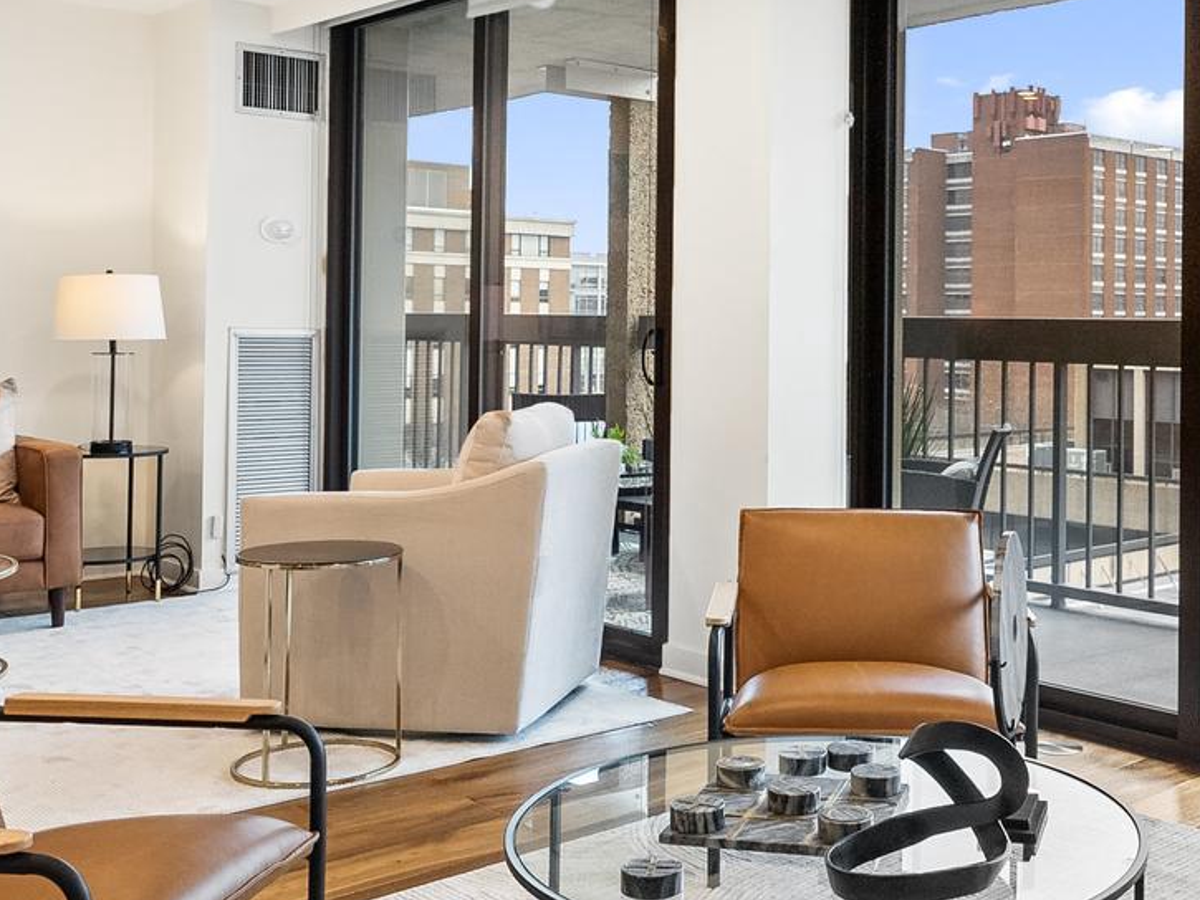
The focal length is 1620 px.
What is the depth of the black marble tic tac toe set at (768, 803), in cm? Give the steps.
Endpoints: (671, 800), (908, 800)
True span: about 35.4 cm
Apparent span = 908 - 671 = 237 px
Depth = focal length * true span / apparent span = 1620 * 35.4 / 237 = 242.0 cm
